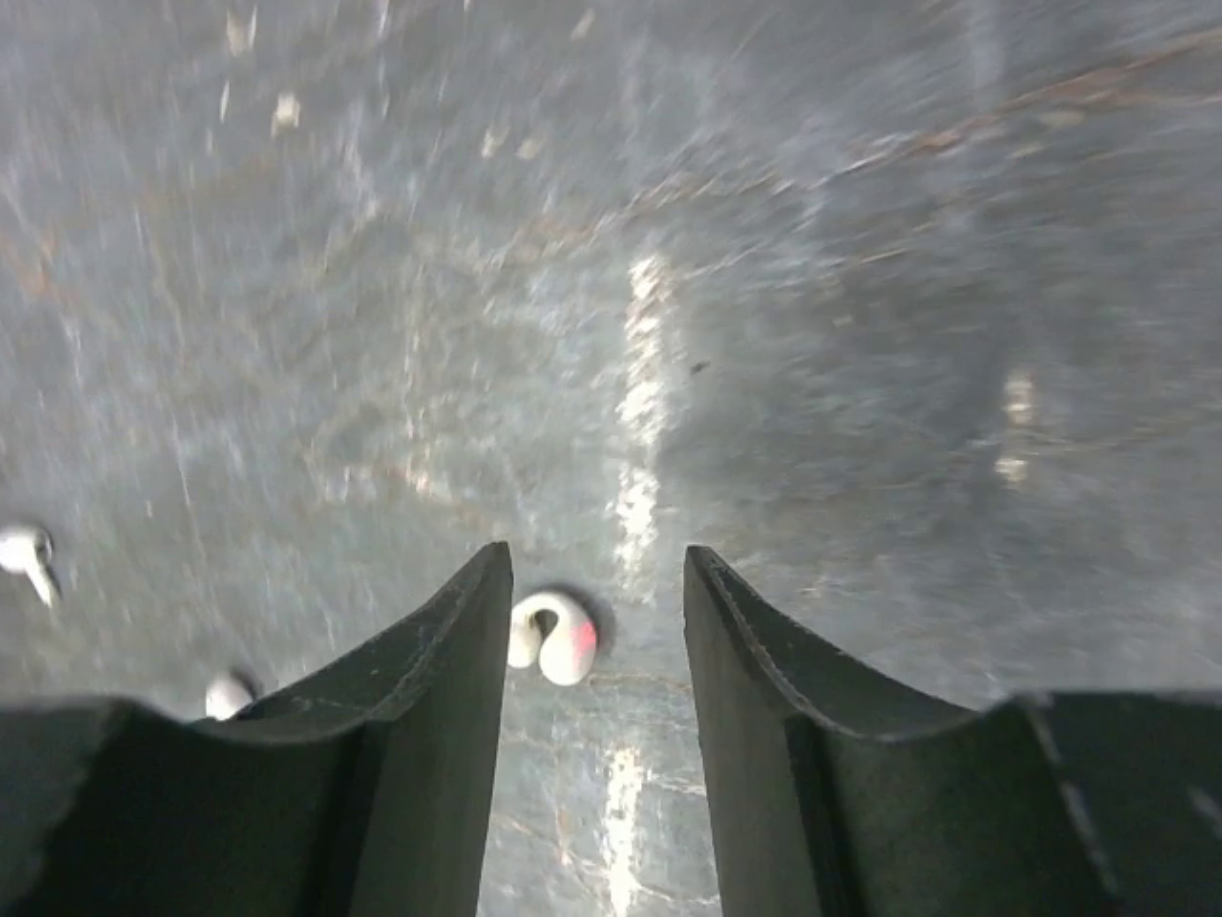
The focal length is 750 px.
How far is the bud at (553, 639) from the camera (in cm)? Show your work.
Actual span ≈ 2.4 cm
Endpoints: (550, 680), (558, 591)
Span in the image = sqrt((558 - 550)^2 + (680 - 591)^2) = 89 px
Distance = focal length * actual span / span in the image = 750 * 2.4 / 89 = 20.2 cm
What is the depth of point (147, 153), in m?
0.225
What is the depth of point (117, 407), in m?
0.263
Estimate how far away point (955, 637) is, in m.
0.164
